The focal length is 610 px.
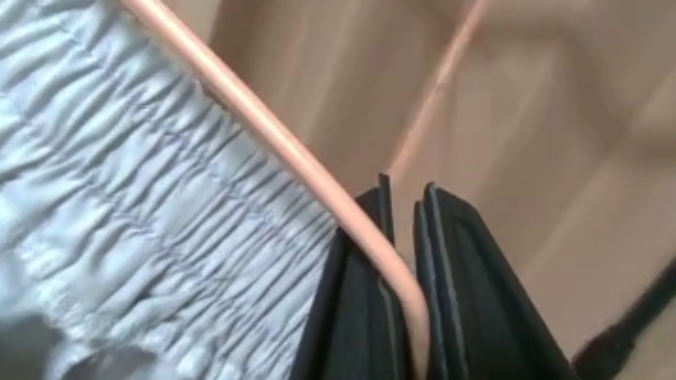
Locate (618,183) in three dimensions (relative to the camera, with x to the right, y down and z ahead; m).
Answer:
(0.286, -0.006, 0.609)

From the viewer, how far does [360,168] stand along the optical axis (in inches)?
29.39

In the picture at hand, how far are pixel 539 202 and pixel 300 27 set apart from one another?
331 mm

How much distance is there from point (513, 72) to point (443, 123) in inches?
3.65

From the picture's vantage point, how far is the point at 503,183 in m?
0.693

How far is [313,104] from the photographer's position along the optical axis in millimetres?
728

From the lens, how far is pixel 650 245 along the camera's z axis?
0.623 m

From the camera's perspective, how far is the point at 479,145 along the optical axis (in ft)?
2.261

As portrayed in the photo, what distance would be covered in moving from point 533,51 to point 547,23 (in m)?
0.030

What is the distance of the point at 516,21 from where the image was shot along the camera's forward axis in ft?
2.040

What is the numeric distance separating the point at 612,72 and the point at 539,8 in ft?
0.316

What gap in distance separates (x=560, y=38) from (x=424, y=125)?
0.551 ft

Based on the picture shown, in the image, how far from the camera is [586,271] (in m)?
0.659

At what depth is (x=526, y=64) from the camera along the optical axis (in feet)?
2.098

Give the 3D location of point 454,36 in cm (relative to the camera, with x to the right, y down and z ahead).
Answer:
(12.2, -15.9, 64.3)

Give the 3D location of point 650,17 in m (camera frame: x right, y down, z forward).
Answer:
(0.290, -0.159, 0.560)

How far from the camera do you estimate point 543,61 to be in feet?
2.069
